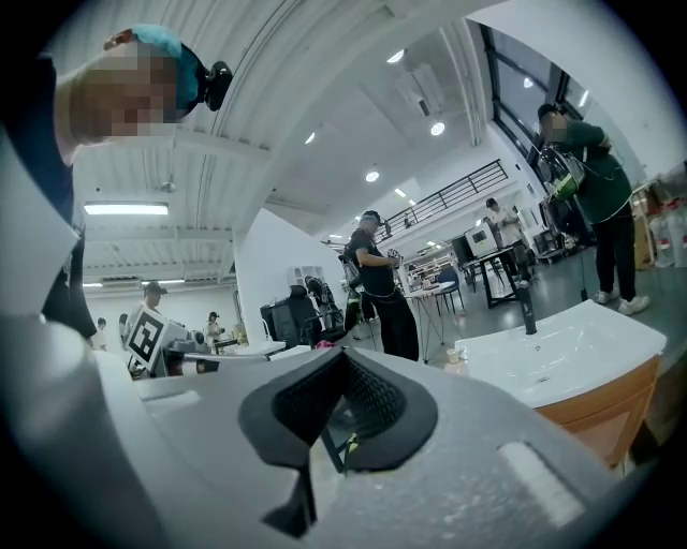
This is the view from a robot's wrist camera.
**Ranking pixel [433, 216] and pixel [320, 197] by distance from the camera, which comes out farther?**
pixel [320, 197]

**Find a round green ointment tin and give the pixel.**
Not found

**How far away does the bottle near [453, 356] sit from the point where this was shot, in feet?**
1.2

**From pixel [239, 250], how far is pixel [253, 213], in feet?**
2.4

